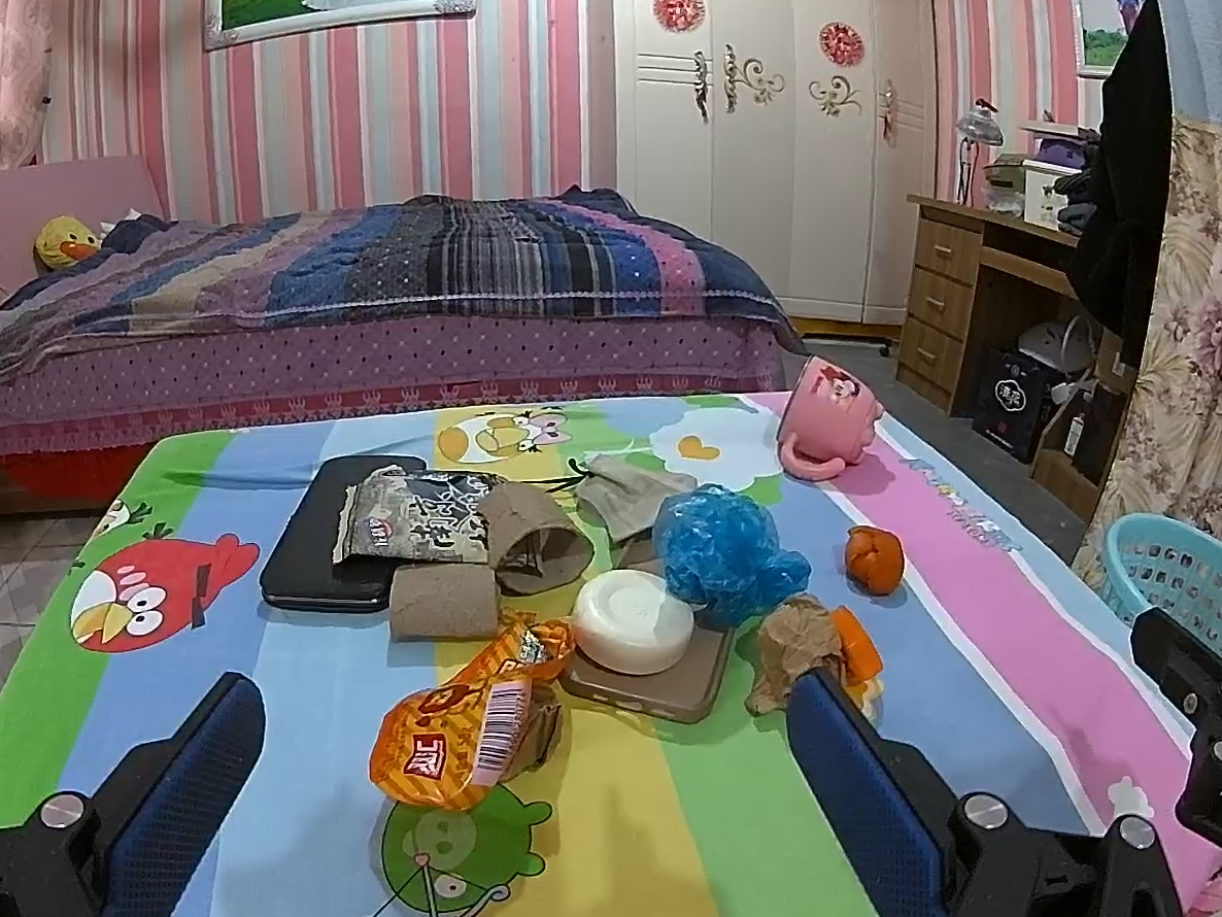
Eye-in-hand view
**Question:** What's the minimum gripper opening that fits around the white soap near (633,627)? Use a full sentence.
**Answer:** Edge to edge, the white soap near (633,627) spans 0.057 meters.

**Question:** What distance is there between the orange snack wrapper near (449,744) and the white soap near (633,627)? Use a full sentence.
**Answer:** The estimated distance from the white soap near (633,627) to the orange snack wrapper near (449,744) is 0.112 meters.

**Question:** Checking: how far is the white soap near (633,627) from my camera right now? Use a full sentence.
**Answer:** In this image, the depth of the white soap near (633,627) is roughly 0.291 meters.

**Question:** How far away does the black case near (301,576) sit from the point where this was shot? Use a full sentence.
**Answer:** The distance from the camera to the black case near (301,576) is 0.342 meters.

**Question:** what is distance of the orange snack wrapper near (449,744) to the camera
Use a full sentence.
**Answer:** Seen from the camera, the orange snack wrapper near (449,744) lies at a depth of 0.214 meters.

